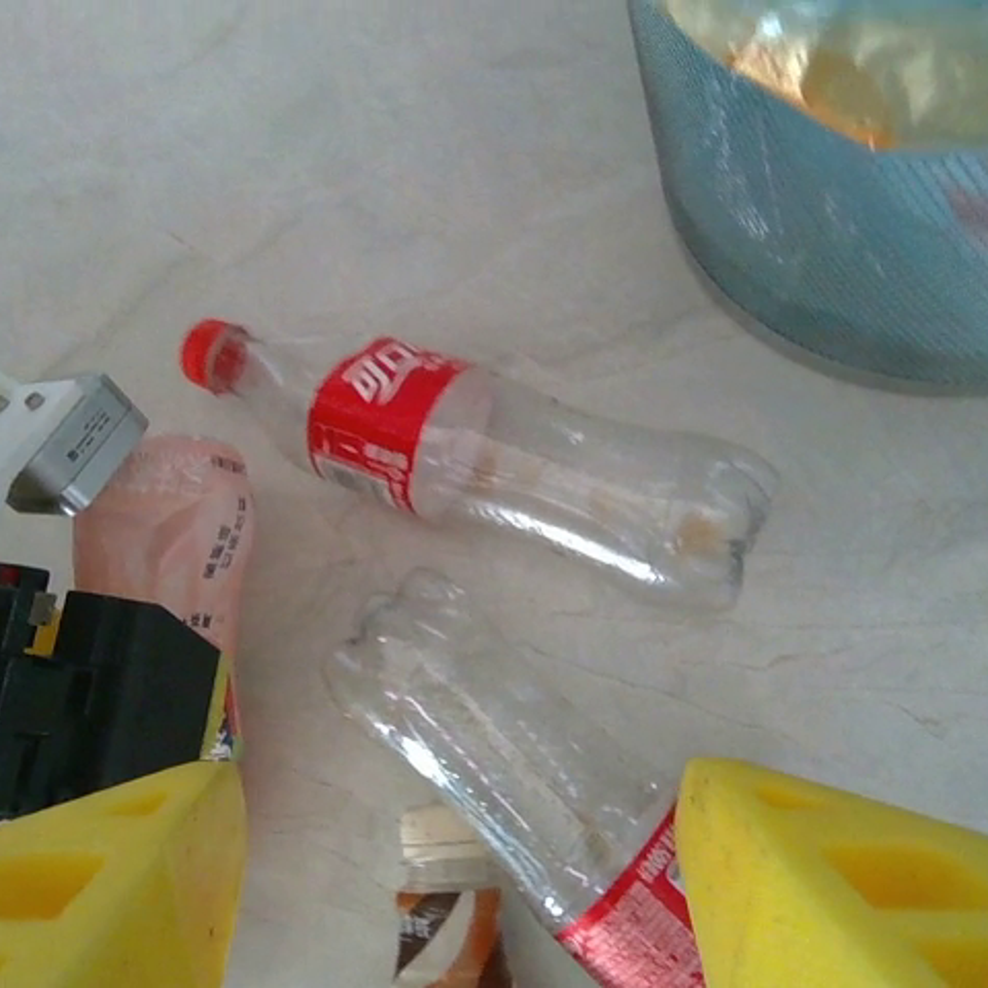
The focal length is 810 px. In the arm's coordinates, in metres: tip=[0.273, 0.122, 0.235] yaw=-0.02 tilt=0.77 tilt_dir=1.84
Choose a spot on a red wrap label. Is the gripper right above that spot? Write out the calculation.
Red wrap label: at (375, 402)
Spot straight below the gripper: (614, 748)
Error right in the image ≈ -0.071 m
Error up in the image ≈ 0.121 m
Image right, in the arm's axes = (cos(yaw), sin(yaw)) = (cos(-0.02), sin(-0.02)) = (1.000, -0.020)
Image up, in the arm's axes = (-sin(yaw), cos(yaw)) = (0.020, 1.000)
Move = error right * image right + error up * image up = -0.071 * (1.000, -0.020) + 0.121 * (0.020, 1.000) = (-0.069, 0.122) m
Goal = tip + move = (0.273, 0.122) + (-0.069, 0.122) = (0.204, 0.244) m
Distance to move = sqrt((-0.069)^2 + 0.122^2) = 0.140 m
Lined up (within 0.02 m)? 0.140 >= 0.02, so no
